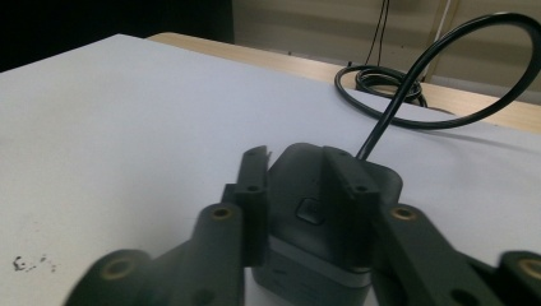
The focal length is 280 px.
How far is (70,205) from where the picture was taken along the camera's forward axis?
19.9cm

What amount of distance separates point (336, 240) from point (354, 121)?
0.606ft

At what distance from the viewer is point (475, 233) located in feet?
0.55

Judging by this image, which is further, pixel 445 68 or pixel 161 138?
pixel 445 68

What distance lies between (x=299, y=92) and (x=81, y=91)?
0.27 metres

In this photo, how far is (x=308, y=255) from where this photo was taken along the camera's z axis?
10.5cm

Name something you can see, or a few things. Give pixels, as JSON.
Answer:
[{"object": "black power adapter", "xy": [323, 216]}]

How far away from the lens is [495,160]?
8.49 inches

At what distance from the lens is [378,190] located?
75 millimetres

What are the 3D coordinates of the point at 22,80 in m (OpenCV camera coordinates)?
(-0.336, -0.097, 0.374)

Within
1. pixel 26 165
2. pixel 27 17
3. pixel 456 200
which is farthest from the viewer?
pixel 27 17

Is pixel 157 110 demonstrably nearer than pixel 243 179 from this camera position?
No

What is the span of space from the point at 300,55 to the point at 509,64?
0.91 metres

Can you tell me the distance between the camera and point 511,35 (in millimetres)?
1026

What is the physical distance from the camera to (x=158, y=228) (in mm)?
181

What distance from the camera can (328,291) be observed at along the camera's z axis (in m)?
0.11

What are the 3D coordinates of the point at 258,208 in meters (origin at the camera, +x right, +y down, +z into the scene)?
(-0.003, 0.016, 0.079)
